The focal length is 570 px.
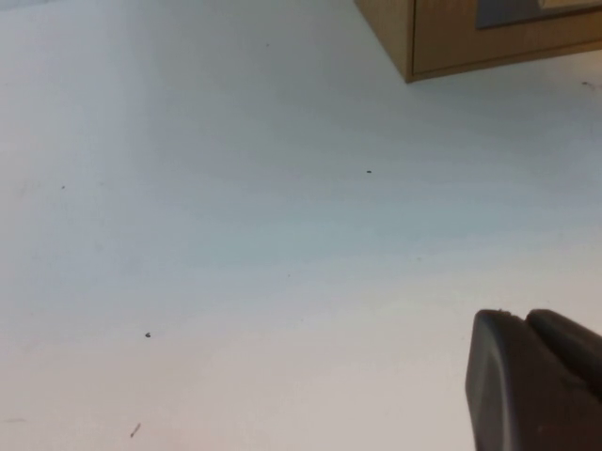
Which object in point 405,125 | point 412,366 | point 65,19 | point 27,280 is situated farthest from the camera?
point 65,19

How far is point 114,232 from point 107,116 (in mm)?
146

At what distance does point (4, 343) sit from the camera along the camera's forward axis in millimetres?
291

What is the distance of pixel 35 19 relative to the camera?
0.638m

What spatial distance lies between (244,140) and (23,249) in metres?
0.159

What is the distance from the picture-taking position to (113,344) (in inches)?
11.13

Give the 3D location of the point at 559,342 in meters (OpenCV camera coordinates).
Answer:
(0.045, 0.020, 0.100)

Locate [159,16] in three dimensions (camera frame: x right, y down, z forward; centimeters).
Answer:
(-15.0, -22.4, 60.2)

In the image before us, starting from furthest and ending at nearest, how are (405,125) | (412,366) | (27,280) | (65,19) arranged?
(65,19)
(405,125)
(27,280)
(412,366)

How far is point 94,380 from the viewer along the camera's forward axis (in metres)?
0.268

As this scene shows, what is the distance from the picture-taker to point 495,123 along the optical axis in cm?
38.9

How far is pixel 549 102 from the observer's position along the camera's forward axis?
1.312 feet

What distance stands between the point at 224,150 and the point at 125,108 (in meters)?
0.114

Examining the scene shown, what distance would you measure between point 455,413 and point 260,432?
81 millimetres

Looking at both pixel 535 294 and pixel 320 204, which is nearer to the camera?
pixel 535 294

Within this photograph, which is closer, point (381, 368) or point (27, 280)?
point (381, 368)

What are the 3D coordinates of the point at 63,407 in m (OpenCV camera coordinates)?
(-0.107, 0.079, 0.258)

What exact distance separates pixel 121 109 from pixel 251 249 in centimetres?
21.0

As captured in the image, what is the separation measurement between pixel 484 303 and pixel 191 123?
0.259 metres

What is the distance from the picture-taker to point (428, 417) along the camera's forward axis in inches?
9.29

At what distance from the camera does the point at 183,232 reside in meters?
0.340

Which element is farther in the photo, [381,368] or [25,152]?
[25,152]

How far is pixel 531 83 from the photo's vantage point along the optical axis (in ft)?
1.381
